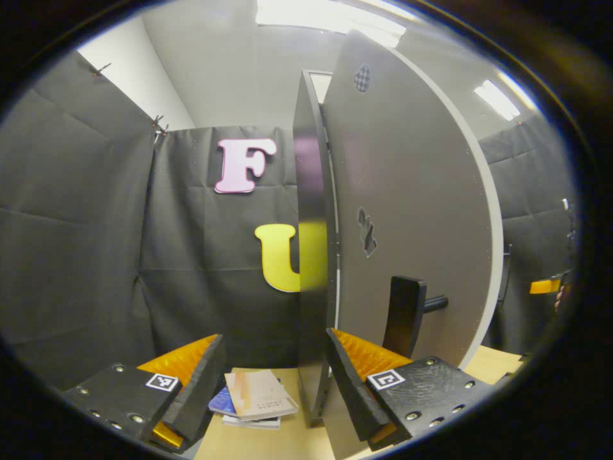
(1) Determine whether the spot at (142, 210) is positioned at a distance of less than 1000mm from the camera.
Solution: Yep
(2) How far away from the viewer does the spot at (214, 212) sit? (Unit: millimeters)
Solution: 817mm
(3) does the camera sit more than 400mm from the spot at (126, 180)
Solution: Yep
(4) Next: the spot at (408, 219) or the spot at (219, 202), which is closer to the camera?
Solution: The spot at (408, 219)
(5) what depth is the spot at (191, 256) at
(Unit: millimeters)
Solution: 735mm
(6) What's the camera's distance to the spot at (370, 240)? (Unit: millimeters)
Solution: 247mm
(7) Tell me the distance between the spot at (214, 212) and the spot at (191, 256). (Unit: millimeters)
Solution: 240mm
